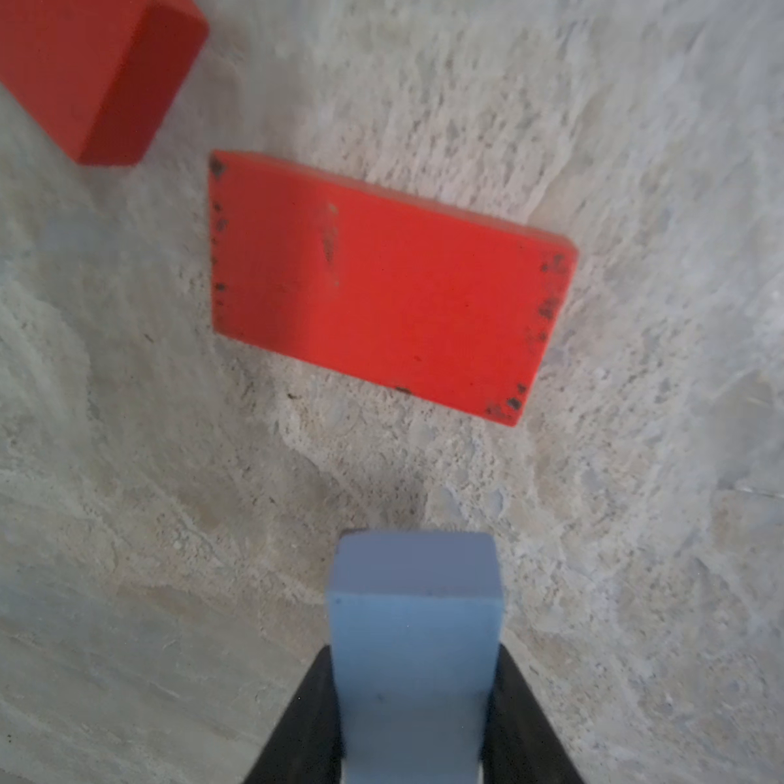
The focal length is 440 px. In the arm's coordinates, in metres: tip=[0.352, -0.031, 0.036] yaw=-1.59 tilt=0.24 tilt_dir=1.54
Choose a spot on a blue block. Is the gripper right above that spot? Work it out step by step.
Blue block: pixel (415, 632)
Going straight down, the gripper lands at: (415, 658)
Gap right in the picture ≈ 0.004 m
Gap up in the picture ≈ 0.028 m
Picture right, in the arm's axes = (cos(yaw), sin(yaw)) = (cos(-1.59), sin(-1.59)) = (-0.019, -1.000)
Picture up, in the arm's axes = (-sin(yaw), cos(yaw)) = (1.000, -0.019)
Move = gap right × picture right + gap up × picture up = 0.004 × (-0.019, -1.000) + 0.028 × (1.000, -0.019) = (0.028, -0.005) m
Target = tip + move = (0.352, -0.031) + (0.028, -0.005) = (0.380, -0.036) m
Distance to move = √(0.028² + (-0.005)²) = 0.028 m
Lined up (within 0.02 m)? 0.028 ≥ 0.02, so no
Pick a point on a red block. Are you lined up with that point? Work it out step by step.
Red block: pixel (78, 66)
Going straight down, the gripper lands at: (415, 658)
Gap right in the picture ≈ -0.053 m
Gap up in the picture ≈ 0.102 m
Picture right, in the arm's axes = (cos(yaw), sin(yaw)) = (cos(-1.59), sin(-1.59)) = (-0.019, -1.000)
Picture up, in the arm's axes = (-sin(yaw), cos(yaw)) = (1.000, -0.019)
Move = gap right × picture right + gap up × picture up = -0.053 × (-0.019, -1.000) + 0.102 × (1.000, -0.019) = (0.103, 0.051) m
Target = tip + move = (0.352, -0.031) + (0.103, 0.051) = (0.455, 0.020) m
Distance to move = √(0.103² + 0.051²) = 0.115 m
Lined up (within 0.02 m)? 0.115 ≥ 0.02, so no
